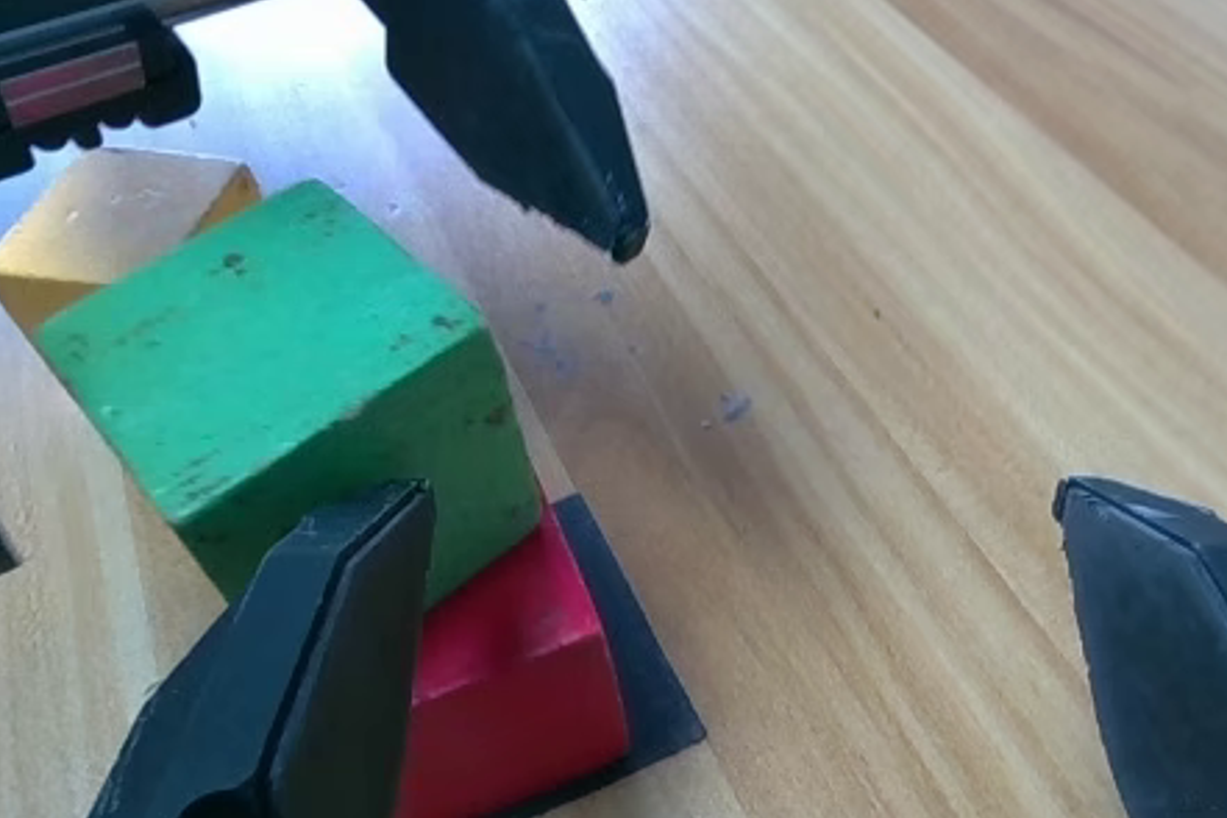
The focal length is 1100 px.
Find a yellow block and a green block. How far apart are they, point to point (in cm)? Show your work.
Yellow block: at (123, 207), depth ~ 21.2 cm
Green block: at (276, 368), depth ~ 11.8 cm
Offset in the image plane ~ 7.3 cm
Depth offset = 21.2 - 11.8 = 9.4 cm
Distance = sqrt(offset in the image plane**2 + depth offset**2) = sqrt(7.3**2 + 9.4**2) = 11.9 cm
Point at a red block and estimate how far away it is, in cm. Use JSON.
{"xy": [518, 713], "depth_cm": 14.7}
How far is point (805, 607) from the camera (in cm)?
18.4
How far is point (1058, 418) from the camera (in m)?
0.203
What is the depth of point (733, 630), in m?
0.183
